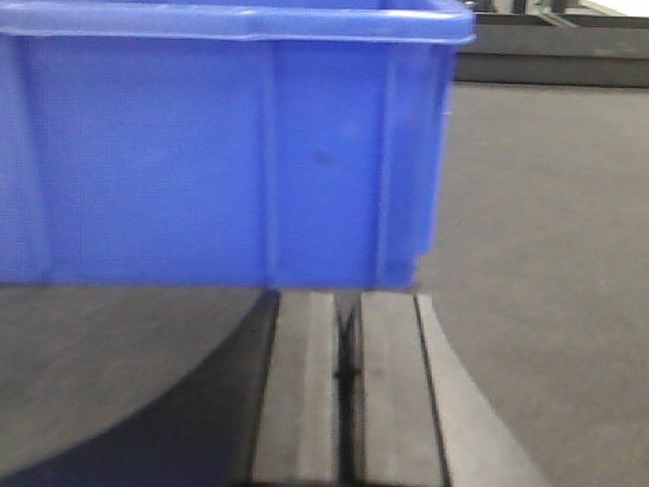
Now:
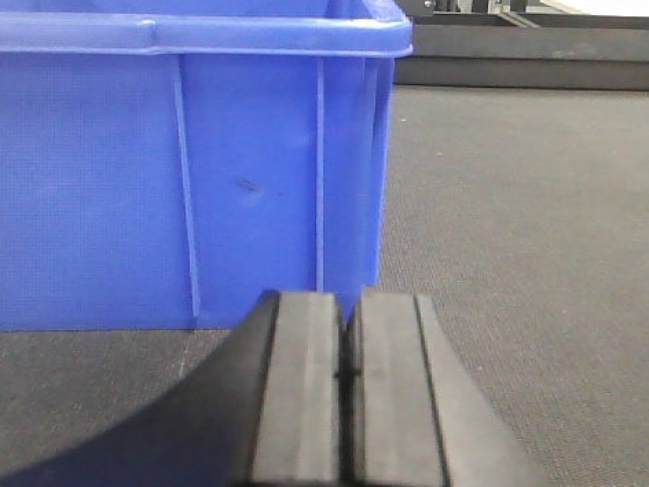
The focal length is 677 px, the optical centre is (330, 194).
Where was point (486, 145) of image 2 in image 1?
[527, 137]
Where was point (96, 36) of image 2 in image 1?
[199, 25]
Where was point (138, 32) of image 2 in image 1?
[236, 21]
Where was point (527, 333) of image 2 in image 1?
[567, 300]
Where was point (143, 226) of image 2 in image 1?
[228, 193]
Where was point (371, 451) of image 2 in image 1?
moved
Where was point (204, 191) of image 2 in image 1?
[282, 163]
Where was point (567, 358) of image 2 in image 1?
[604, 321]
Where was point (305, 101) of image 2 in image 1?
[374, 83]
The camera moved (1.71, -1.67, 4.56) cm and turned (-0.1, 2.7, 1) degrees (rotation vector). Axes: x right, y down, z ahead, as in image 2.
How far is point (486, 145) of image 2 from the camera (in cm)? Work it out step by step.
Same point in image 1: (527, 137)
Lens distortion: small
With the camera's turn undone = (527, 137) rotated by (0.1, -2.7, -1) degrees = (492, 133)
Parallax in y = 133 - 145 = -12 px
Pixels from centre = 133 - 194 = -61 px
Depth = (focal length × move down - pixels from centre × move ahead) / parallax = (677 × (-1.67) - (-61) × 4.56) / (-12) = (-1130.59 - (-278.16)) / (-12) = -852.43 / (-12) = 71.0 cm
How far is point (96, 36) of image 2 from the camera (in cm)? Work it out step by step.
Same point in image 1: (199, 25)
Lens distortion: small
With the camera's turn undone = (199, 25) rotated by (0.1, -2.7, -1) degrees = (163, 25)
Parallax in x = 163 - 96 = 67 px
Pixels from centre = 163 - 330 = -167 px
Depth = (focal length × move right - pixels from centre × move ahead) / parallax = (677 × 1.71 - (-167) × 4.56) / 67 = (1157.67 - (-761.52)) / 67 = 1919.19 / 67 = 28.6 cm
